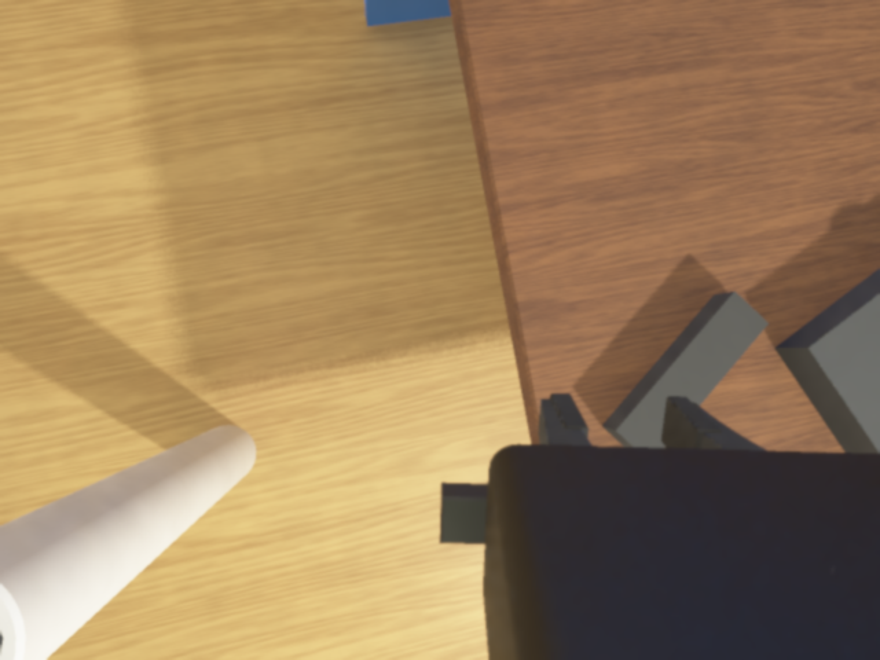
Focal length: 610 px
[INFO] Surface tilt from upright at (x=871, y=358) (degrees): 90 degrees
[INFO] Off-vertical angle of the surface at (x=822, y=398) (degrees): 0 degrees
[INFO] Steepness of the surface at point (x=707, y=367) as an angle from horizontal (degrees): 0 degrees
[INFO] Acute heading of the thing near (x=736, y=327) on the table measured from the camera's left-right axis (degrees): 48 degrees
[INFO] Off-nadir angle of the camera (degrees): 6 degrees
